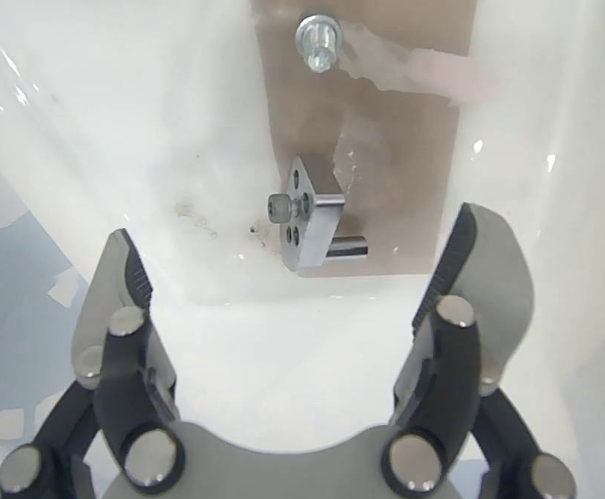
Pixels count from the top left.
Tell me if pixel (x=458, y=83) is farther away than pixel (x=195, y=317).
No.
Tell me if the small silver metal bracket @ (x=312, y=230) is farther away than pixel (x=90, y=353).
Yes.
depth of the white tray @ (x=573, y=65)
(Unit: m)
0.101
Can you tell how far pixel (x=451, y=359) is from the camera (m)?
0.075
